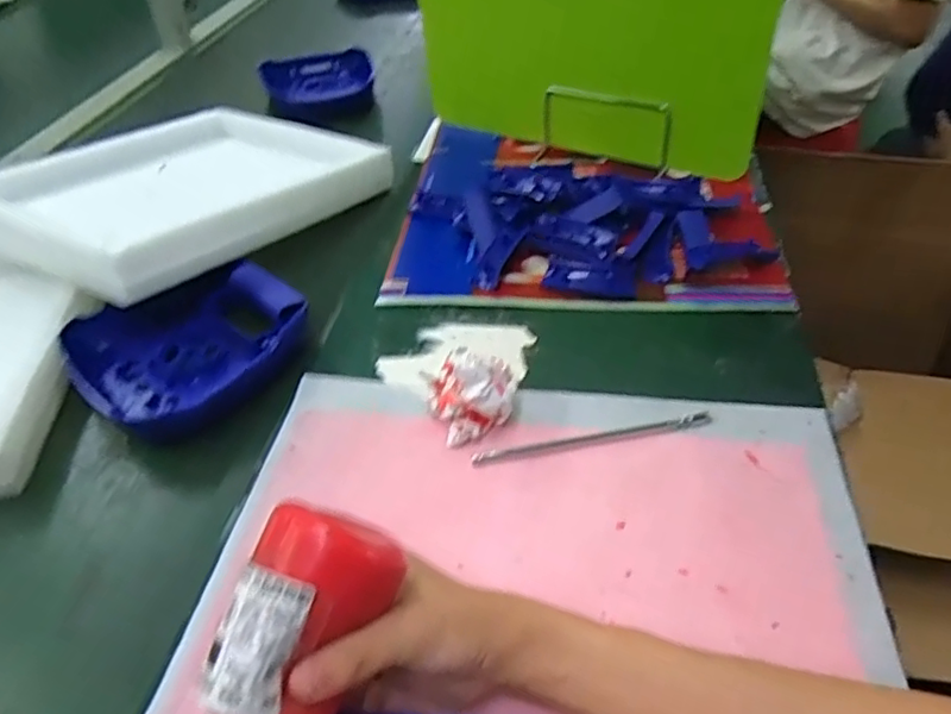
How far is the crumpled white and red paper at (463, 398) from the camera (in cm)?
50.5
